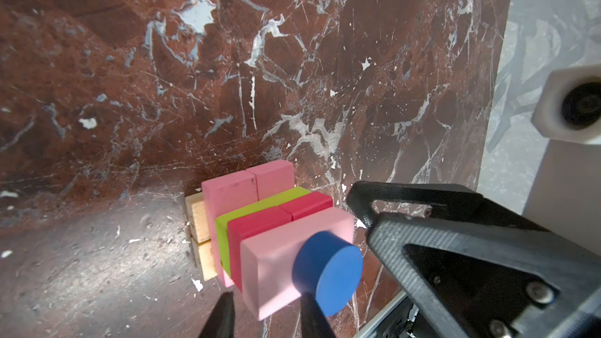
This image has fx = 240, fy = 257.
Question: Does reaching the blue disc mean moving the hand left or right?
Answer: For the blue disc, it's right.

Question: Tell me how much farther the gripper must advance to line up with the pale pink bar at 275,173. Measure in centimeters.
Answer: Around 7.1 cm to go.

Question: How far sideways, vertically and forward or back is the lime-green bar at 296,192 from the tool tip, in centimeters?
Answer: The move is 1.8 cm to the right, 1.0 cm up and 6.6 cm forward.

